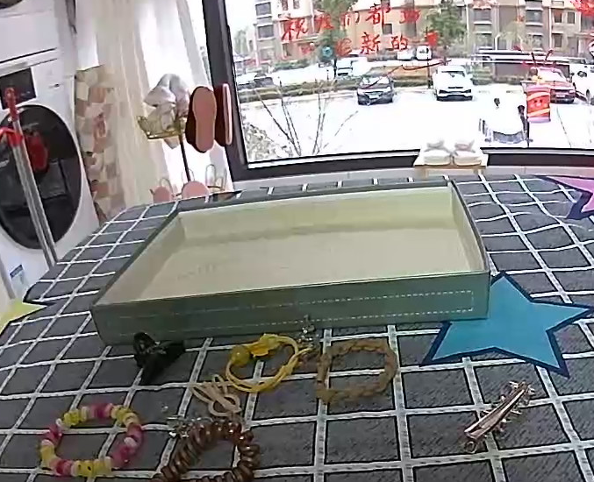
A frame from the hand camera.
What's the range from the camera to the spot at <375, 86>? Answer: 221.5 centimeters
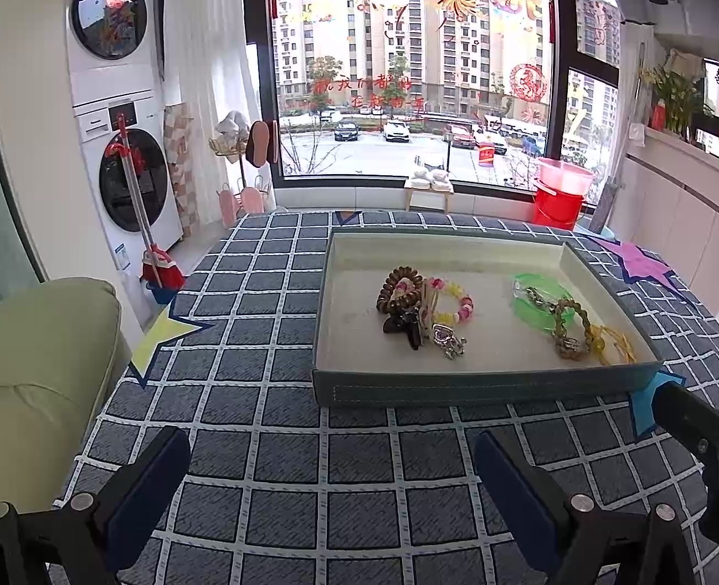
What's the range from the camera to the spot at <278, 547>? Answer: 13.5 centimeters
